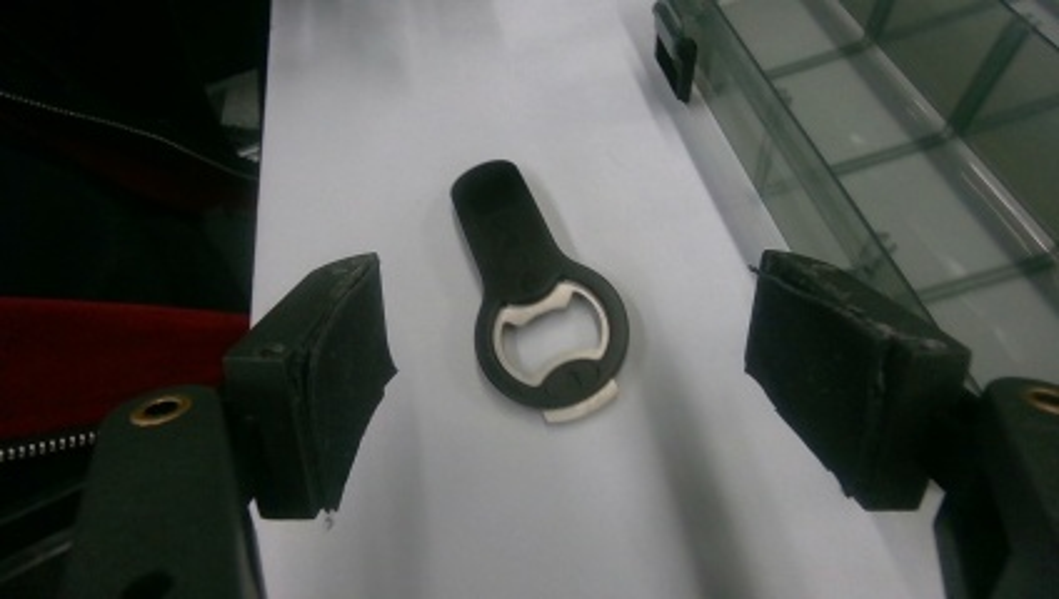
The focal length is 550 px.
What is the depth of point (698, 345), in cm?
15.4
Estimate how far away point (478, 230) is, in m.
0.181
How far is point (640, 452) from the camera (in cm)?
14.3
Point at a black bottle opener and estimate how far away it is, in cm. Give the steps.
Position in the image: (535, 280)
Edge pixels: (483, 298), (604, 280)
Size in the image = √((604 - 483)² + (298 - 280)²) = 122 px
Actual size ≈ 3.7 cm
Distance = focal length × actual size / size in the image = 550 × 3.7 / 122 = 16.7 cm
